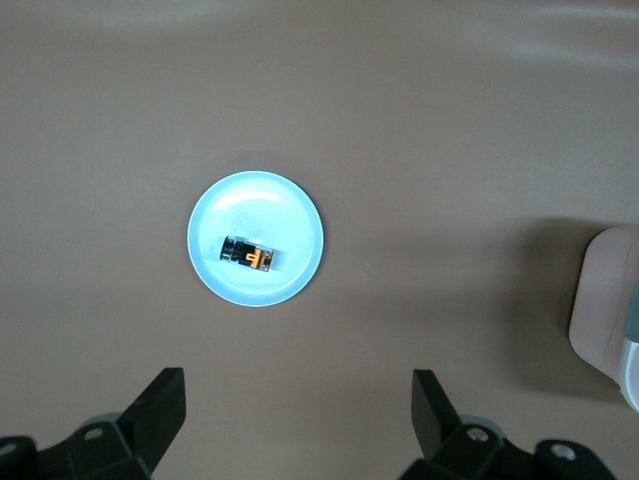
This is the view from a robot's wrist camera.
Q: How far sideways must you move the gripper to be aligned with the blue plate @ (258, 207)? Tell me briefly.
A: Best guess: 3.2 inches left.
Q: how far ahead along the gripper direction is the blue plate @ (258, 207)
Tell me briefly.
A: 15.1 inches more.
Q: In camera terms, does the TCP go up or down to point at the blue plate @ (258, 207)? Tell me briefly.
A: Up, in the image.
